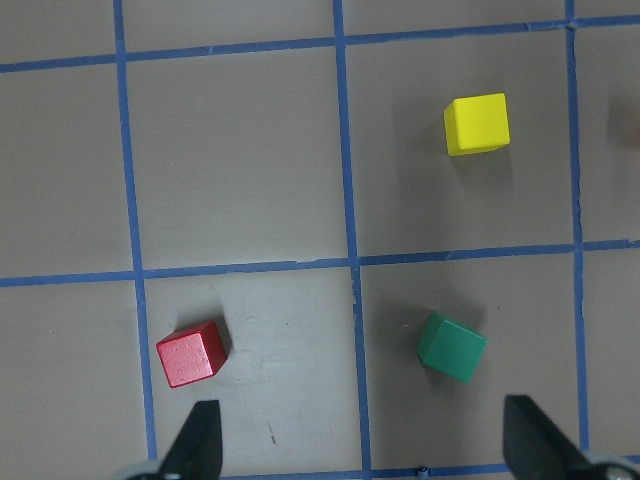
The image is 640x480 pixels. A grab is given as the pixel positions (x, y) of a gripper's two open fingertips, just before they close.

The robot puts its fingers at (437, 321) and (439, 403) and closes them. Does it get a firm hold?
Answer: No

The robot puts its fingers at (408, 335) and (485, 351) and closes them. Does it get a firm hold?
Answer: Yes

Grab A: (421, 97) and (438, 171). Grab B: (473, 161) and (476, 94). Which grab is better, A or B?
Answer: B

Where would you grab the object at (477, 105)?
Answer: [[471, 93], [472, 164]]

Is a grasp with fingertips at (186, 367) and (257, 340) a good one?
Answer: No

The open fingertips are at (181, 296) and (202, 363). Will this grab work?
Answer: No

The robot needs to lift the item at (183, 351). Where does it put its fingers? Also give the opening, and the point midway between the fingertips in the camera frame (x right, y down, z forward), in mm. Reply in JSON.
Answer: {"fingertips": [[179, 319], [200, 383]], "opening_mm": 72, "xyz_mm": [-141, 117, 494]}

